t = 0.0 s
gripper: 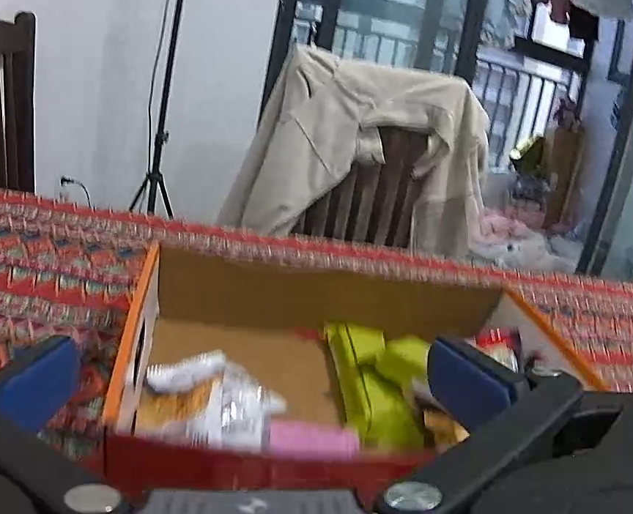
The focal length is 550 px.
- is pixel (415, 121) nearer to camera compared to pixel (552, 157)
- yes
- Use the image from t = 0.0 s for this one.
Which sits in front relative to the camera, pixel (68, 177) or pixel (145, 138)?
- pixel (68, 177)
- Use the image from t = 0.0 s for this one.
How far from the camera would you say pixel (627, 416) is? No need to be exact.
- approx. 8 centimetres
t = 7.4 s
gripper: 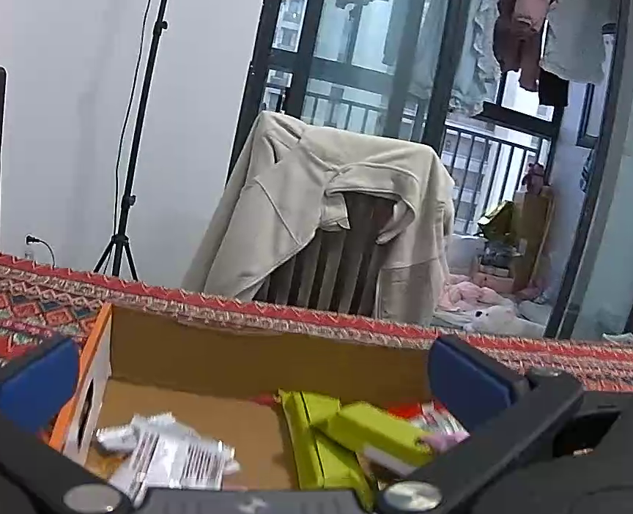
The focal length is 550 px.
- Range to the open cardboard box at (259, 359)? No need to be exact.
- approx. 46 centimetres
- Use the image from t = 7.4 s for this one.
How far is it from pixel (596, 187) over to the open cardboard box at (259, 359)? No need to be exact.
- approx. 238 centimetres
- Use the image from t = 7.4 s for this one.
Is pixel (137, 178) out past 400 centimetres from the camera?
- no
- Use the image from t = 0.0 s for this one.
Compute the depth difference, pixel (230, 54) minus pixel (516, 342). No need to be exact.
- approx. 131 centimetres
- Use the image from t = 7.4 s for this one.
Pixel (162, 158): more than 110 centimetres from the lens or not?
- yes
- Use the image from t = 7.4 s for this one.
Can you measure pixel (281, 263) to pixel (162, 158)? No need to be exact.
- approx. 77 centimetres
